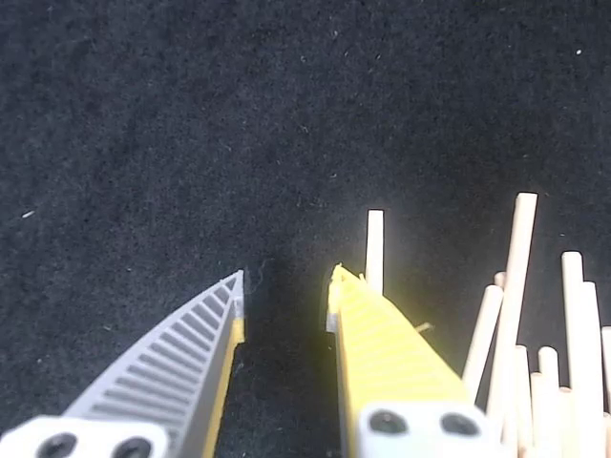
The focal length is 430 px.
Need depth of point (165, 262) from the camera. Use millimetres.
It's roughly 133 mm from the lens.
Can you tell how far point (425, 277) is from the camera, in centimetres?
About 14 cm from the camera.
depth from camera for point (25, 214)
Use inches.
5 in from the camera.
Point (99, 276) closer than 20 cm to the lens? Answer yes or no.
yes
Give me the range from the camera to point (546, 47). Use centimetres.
Point (546, 47) sits about 15 cm away.
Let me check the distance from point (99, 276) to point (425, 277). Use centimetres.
Approximately 10 cm.
